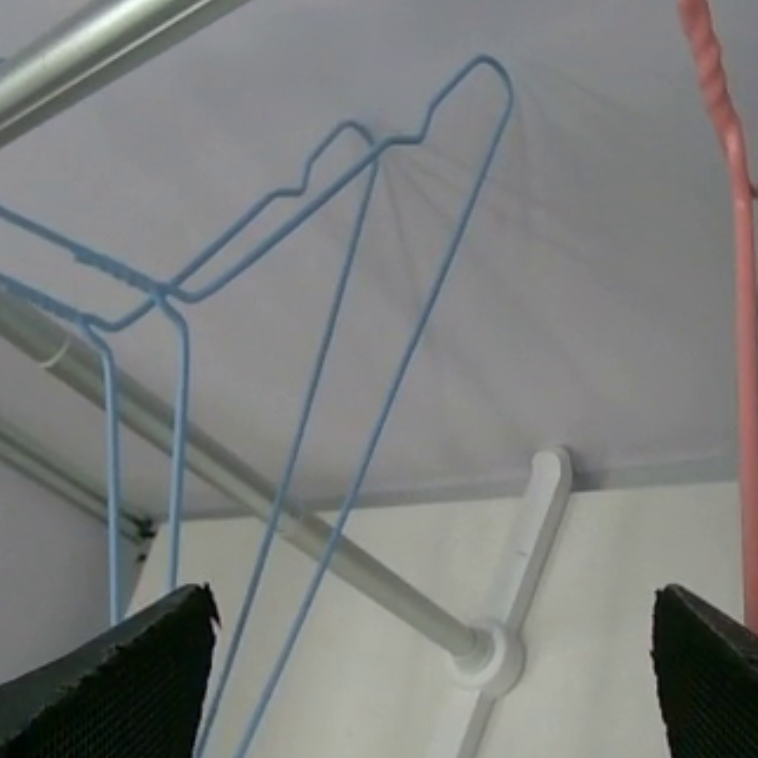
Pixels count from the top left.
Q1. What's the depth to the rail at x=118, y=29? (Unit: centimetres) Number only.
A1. 24.6

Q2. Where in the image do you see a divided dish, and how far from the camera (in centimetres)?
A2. divided dish not visible

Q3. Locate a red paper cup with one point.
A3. red paper cup not visible

